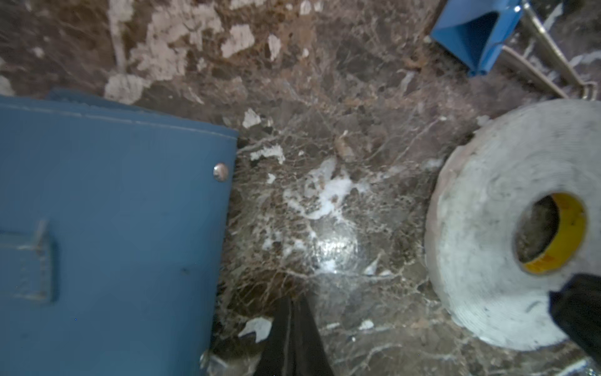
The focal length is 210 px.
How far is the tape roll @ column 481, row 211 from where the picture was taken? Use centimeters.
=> Depth: 10.0 cm.
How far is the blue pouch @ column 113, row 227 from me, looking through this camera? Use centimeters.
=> The camera is 7.1 cm from the blue pouch @ column 113, row 227.
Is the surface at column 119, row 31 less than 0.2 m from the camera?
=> Yes.
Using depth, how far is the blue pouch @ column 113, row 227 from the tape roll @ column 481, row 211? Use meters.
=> About 0.153 m apart.
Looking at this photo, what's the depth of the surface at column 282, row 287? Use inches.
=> Around 4.0 in.
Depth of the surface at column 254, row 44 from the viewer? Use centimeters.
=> Estimated at 8.8 cm.
